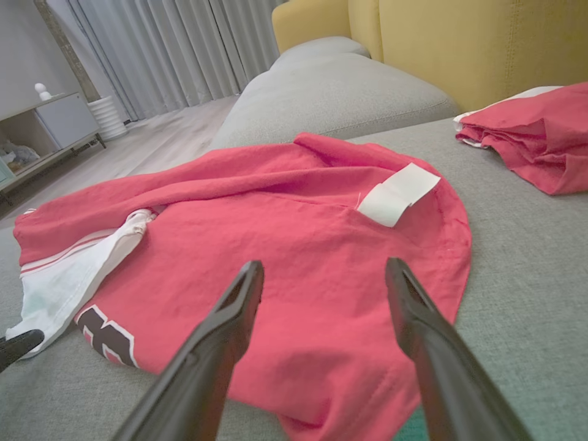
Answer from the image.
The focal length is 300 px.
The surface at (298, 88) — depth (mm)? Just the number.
859
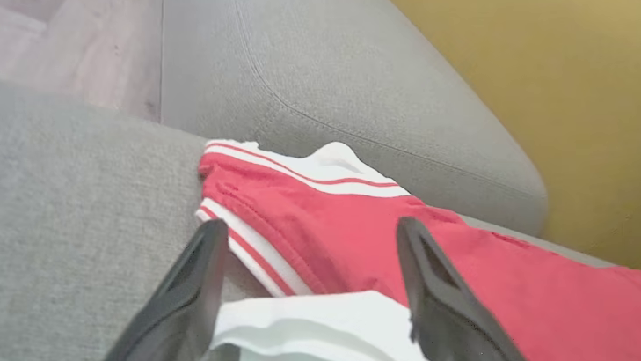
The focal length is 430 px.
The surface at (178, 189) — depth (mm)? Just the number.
210
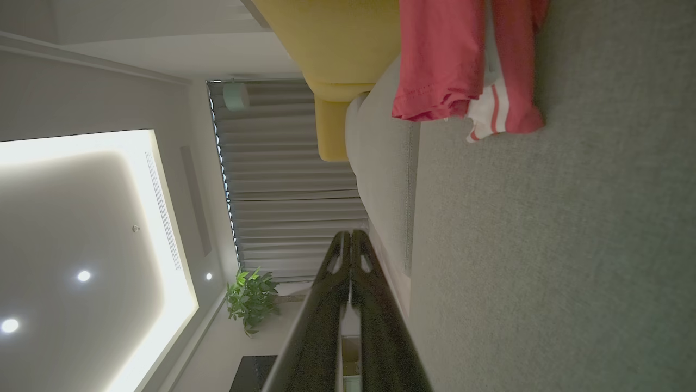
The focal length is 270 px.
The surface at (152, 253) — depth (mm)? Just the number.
2855
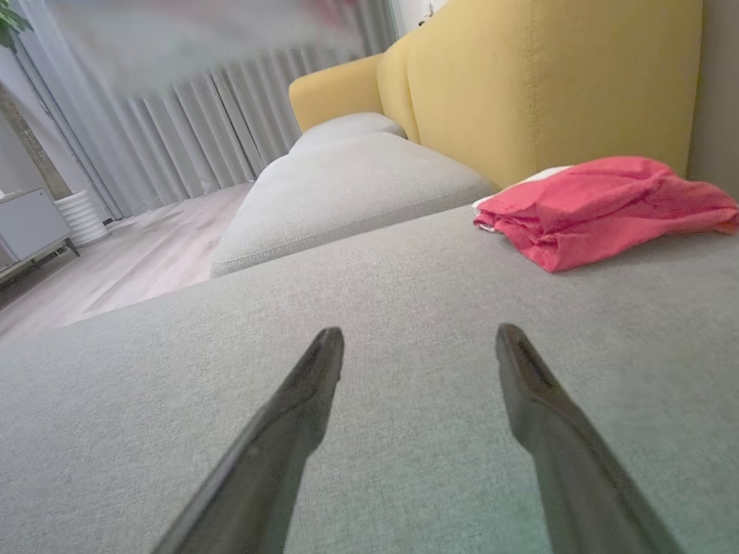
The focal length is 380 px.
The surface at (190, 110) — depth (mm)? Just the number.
3513
